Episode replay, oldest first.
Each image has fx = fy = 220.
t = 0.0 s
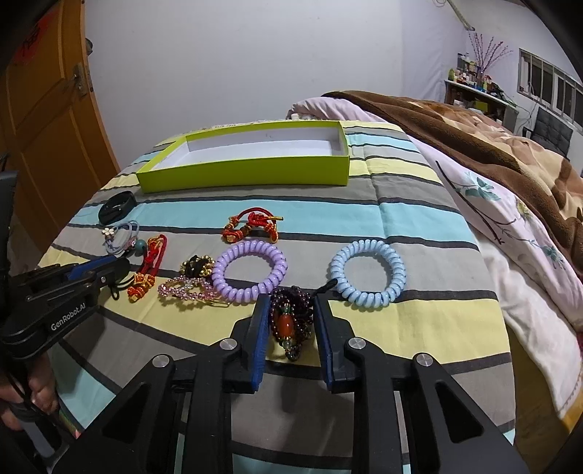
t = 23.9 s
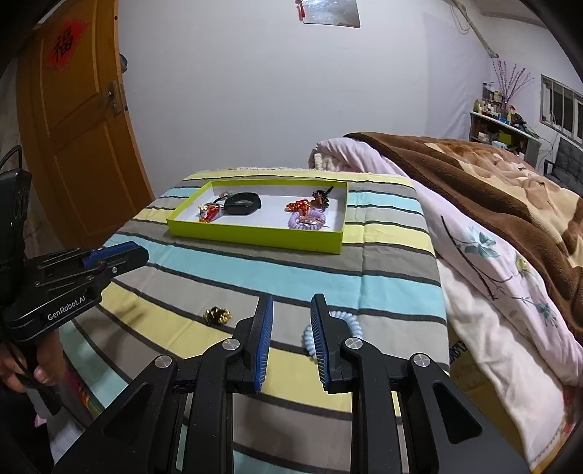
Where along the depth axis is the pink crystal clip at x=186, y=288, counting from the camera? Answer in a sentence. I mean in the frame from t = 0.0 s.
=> Relative to the camera, the pink crystal clip at x=186, y=288 sits at a depth of 14.7 cm.
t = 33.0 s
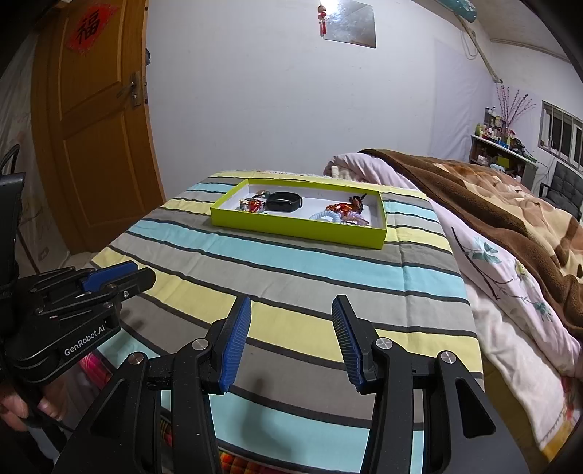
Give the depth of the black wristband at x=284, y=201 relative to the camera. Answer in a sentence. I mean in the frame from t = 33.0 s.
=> Relative to the camera, the black wristband at x=284, y=201 sits at a depth of 38.6 cm.
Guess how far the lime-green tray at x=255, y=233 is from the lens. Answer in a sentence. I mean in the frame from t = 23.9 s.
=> The lime-green tray at x=255, y=233 lies at roughly 28.8 cm from the camera.
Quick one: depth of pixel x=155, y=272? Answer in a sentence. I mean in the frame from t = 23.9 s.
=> From where the picture was taken, pixel x=155, y=272 is about 28.2 cm away.
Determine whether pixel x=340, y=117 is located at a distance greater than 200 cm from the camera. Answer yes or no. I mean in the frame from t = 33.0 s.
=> No.
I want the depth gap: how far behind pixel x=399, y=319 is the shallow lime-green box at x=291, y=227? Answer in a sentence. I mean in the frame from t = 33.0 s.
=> The shallow lime-green box at x=291, y=227 is farther from the camera than pixel x=399, y=319 by 11.7 cm.
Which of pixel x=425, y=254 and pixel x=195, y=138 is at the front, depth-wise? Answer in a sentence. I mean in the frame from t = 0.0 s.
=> Comparing how far pixel x=425, y=254 and pixel x=195, y=138 are from the camera, the nearer is pixel x=425, y=254.
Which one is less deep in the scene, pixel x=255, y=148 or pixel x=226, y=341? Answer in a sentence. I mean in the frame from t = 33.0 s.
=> Of pixel x=255, y=148 and pixel x=226, y=341, the shallower in depth is pixel x=226, y=341.
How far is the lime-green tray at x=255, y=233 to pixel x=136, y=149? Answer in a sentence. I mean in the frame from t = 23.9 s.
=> As the crow flies, the lime-green tray at x=255, y=233 to pixel x=136, y=149 is 100.4 cm.
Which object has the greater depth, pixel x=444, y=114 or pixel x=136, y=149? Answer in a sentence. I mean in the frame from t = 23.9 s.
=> When pixel x=444, y=114 and pixel x=136, y=149 are compared by camera distance, the farther is pixel x=444, y=114.
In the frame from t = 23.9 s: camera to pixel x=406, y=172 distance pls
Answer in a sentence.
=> The distance between the lens and pixel x=406, y=172 is 55.6 cm.
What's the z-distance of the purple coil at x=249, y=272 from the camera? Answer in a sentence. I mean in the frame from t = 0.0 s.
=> From the look of it, the purple coil at x=249, y=272 is 16.0 cm from the camera.
